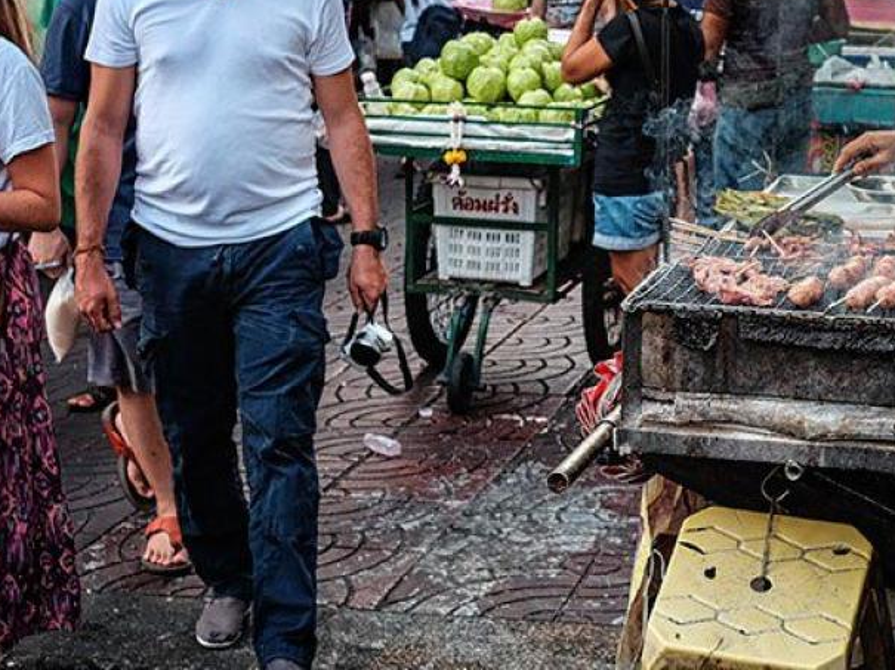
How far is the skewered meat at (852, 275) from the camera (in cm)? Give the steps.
Opposite edges: (828, 288), (868, 256)
True size ~ 11.8 cm
Size in the image = sqrt((868 - 828)**2 + (288 - 256)**2) = 51 px
Focal length ~ 1650 px
Depth = focal length * true size / size in the image = 1650 * 11.8 / 51 = 381.8 cm
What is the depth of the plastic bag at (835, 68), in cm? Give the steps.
Opposite edges: (814, 71), (861, 74)
True size ~ 28.4 cm
Size in the image = sqrt((861 - 814)**2 + (74 - 71)**2) = 47 px
Depth = focal length * true size / size in the image = 1650 * 28.4 / 47 = 997.0 cm
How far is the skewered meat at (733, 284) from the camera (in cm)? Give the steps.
Opposite edges: (691, 275), (788, 288)
True size ~ 21.9 cm
Size in the image = sqrt((788 - 691)**2 + (288 - 275)**2) = 98 px
Depth = focal length * true size / size in the image = 1650 * 21.9 / 98 = 368.7 cm
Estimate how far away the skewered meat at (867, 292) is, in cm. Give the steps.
Opposite edges: (846, 307), (886, 276)
True size ~ 11.0 cm
Size in the image = sqrt((886 - 846)**2 + (307 - 276)**2) = 51 px
Depth = focal length * true size / size in the image = 1650 * 11.0 / 51 = 355.9 cm
